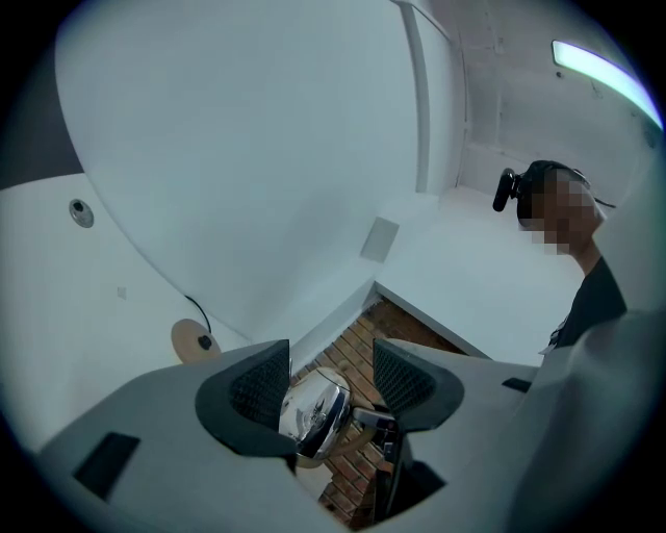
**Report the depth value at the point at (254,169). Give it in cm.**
I'd say 36.3 centimeters.

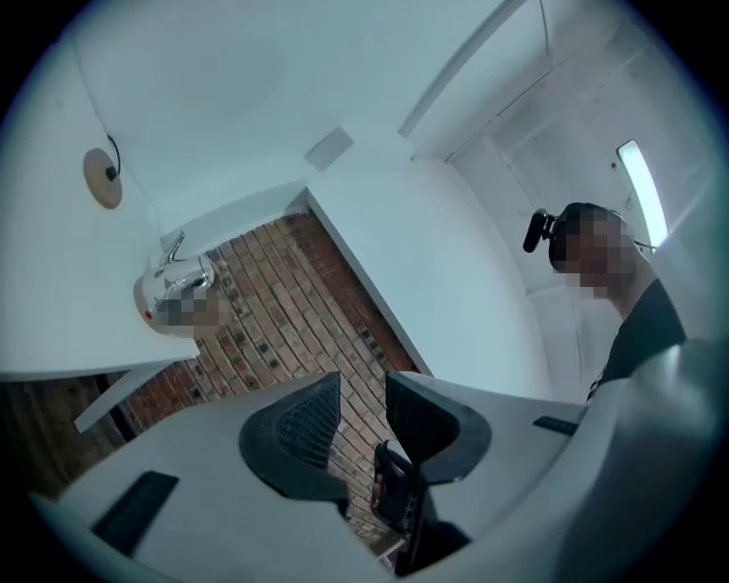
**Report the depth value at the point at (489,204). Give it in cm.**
I'd say 144.1 centimeters.

